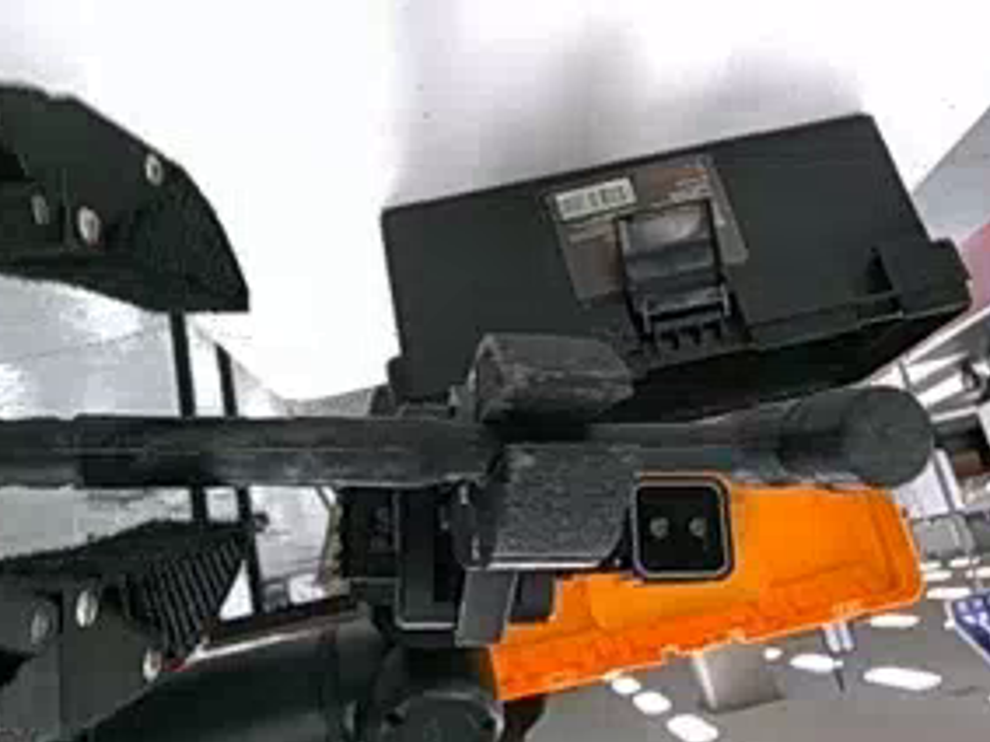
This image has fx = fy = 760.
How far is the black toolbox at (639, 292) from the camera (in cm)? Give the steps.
Real span ≈ 32.9 cm
Edge pixels: (401, 341), (926, 235)
Span in the image = √((926 - 401)² + (341 - 235)²) = 536 px
Depth = focal length × real span / span in the image = 760 × 32.9 / 536 = 46.6 cm
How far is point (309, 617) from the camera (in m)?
1.553
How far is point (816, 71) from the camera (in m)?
0.442
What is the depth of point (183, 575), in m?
0.155
